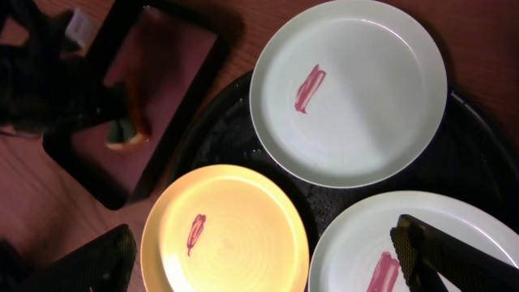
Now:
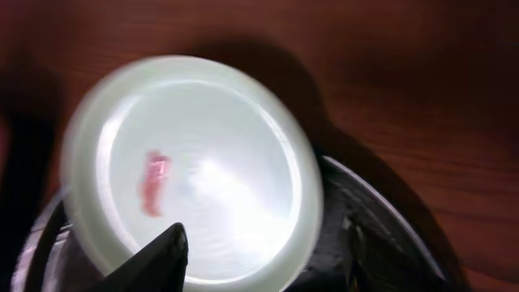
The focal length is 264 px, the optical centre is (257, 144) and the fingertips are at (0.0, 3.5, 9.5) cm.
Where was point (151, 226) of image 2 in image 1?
[293, 123]
